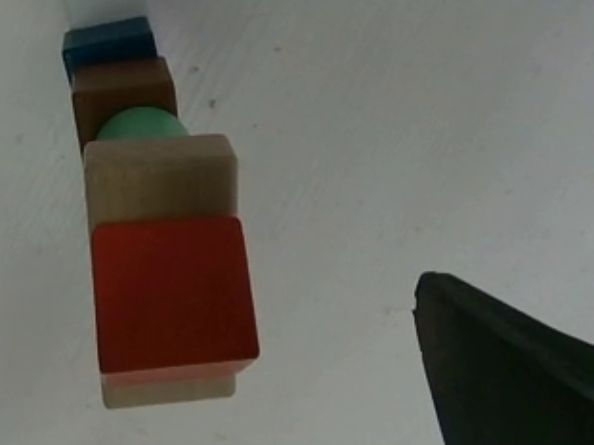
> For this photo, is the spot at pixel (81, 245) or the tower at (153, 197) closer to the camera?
the tower at (153, 197)
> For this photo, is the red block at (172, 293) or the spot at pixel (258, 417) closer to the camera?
the red block at (172, 293)
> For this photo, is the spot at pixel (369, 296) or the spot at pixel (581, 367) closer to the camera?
the spot at pixel (581, 367)
